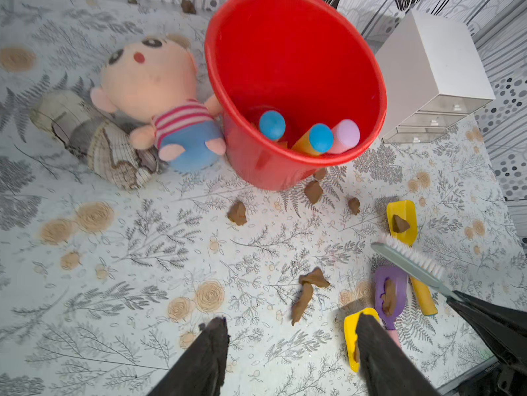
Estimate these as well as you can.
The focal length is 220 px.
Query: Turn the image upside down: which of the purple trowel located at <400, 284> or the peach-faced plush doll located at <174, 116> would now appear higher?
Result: The purple trowel
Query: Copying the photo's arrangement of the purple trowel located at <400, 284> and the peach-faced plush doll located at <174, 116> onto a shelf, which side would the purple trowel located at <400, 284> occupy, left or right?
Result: Right
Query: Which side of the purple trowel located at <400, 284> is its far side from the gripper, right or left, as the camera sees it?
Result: Right
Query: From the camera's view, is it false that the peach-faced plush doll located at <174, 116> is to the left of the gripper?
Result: No
